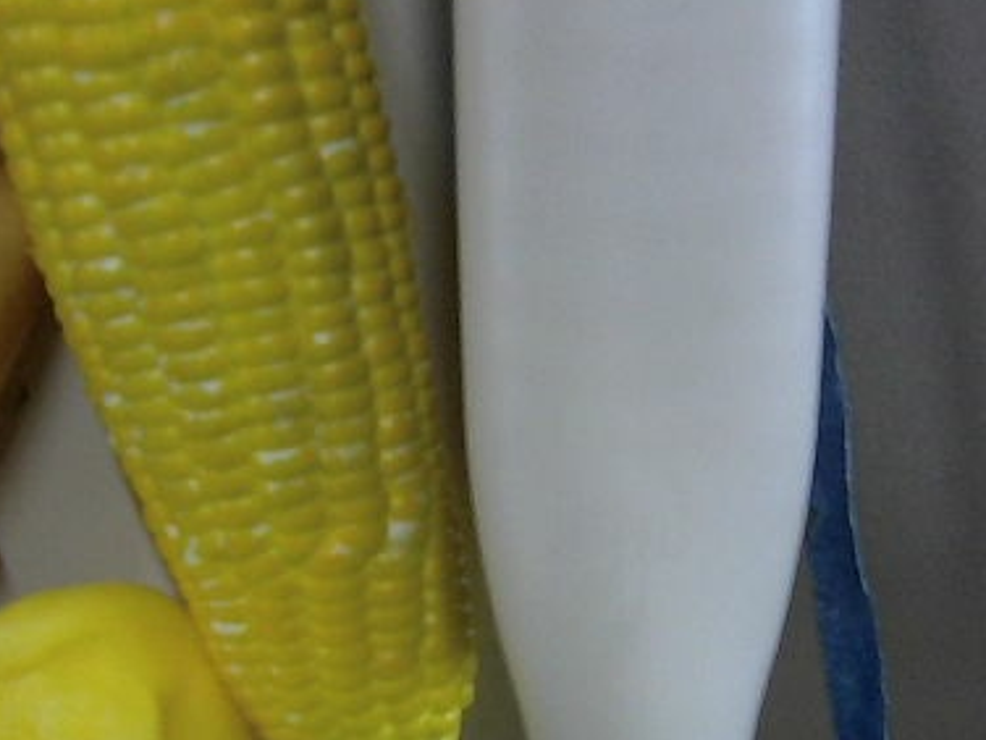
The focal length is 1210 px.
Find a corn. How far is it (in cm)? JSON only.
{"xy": [177, 69], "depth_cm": 14.1}
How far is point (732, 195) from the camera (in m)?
0.111
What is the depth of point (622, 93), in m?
0.108
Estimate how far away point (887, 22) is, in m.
0.185
